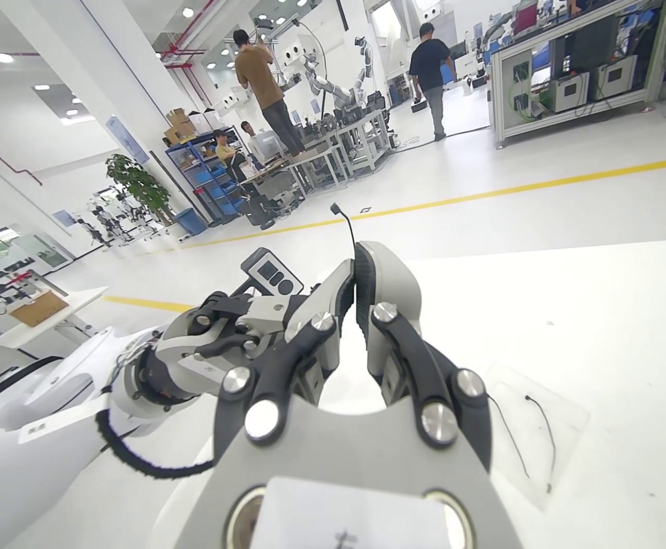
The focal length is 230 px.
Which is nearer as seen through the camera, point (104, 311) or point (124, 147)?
point (104, 311)

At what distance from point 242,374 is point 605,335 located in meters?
0.452

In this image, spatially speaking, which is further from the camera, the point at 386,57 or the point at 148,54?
the point at 386,57

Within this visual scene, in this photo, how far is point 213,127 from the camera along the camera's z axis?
4.076 metres

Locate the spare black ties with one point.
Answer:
[554, 449]

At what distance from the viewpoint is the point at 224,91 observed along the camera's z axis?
224.35 inches

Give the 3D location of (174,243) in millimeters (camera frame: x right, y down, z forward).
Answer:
(-3543, -271, 4587)

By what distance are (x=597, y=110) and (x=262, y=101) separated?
3.730m

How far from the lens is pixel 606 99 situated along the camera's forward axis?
224.1cm

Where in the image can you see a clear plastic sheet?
[564,416]

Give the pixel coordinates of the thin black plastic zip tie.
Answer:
[349,229]

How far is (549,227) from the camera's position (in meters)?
1.467

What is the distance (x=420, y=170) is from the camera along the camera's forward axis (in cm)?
311.4

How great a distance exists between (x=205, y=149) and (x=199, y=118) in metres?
0.508

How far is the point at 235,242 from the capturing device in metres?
3.506

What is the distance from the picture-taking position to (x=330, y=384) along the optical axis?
0.402 m

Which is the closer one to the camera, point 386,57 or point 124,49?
point 124,49

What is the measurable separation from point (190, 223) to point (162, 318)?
9.361 feet

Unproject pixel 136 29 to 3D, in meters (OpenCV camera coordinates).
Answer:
(-3.372, -3.542, 3.589)

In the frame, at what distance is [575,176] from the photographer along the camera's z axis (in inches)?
69.82
